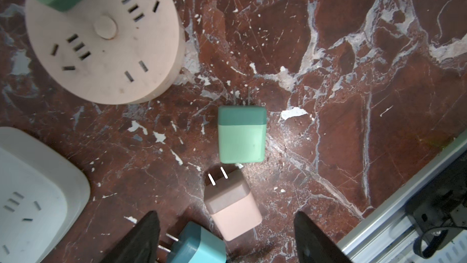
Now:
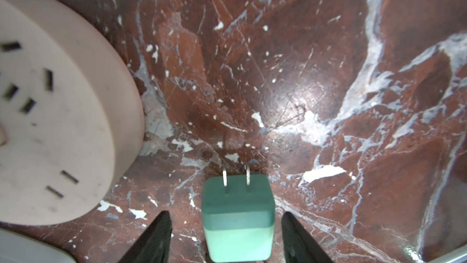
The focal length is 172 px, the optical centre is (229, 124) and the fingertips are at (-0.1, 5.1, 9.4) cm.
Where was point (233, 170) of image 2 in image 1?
[235, 104]
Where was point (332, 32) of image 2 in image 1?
[292, 23]
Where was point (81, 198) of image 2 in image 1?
[144, 84]
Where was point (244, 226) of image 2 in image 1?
[247, 123]
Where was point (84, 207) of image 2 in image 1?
[143, 91]
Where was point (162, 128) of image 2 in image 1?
[193, 65]
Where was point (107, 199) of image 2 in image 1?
[138, 120]
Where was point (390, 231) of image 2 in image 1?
[343, 171]
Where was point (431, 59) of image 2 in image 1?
[342, 44]
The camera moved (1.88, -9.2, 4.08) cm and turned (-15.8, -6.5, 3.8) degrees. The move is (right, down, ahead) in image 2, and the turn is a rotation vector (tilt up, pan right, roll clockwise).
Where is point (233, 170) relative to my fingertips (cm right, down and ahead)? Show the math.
In image 1: (235, 104)
Lens distortion: small
With the camera's turn undone = (235, 104) rotated by (15.8, 6.5, -3.8) degrees = (253, 51)
Disparity in y = 51 - 170 = -119 px
Pixels from centre = 51 - 124 = -73 px
Depth = (focal length * move down - pixels from centre * move ahead) / disparity = (172 * (-9.2) - (-73) * 4.08) / (-119) = (-1582.4 - (-297.84)) / (-119) = -1284.56 / (-119) = 10.8 cm
Right of the camera ~ 0.3 cm
Down from the camera ~ 2.7 cm
Offset = (right, down, depth) - fingertips = (0.3, 2.7, 10.8) - (-0.1, 5.1, 9.4) = (0.4, -2.4, 1.4) cm
Is that point where the fingertips would close? no
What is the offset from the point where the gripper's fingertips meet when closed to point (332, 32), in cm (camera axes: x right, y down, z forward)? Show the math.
In image 1: (292, 23)
Lens distortion: small, but non-square pixels can throw off triangulation
Estimated depth ~ 8.3 cm
Right of the camera ~ 5.0 cm
Down from the camera ~ -4.2 cm
Offset = (right, down, depth) - fingertips = (5.0, -4.2, 8.3) - (-0.1, 5.1, 9.4) = (5.1, -9.3, -1.1) cm
Is that point where the fingertips would close? no
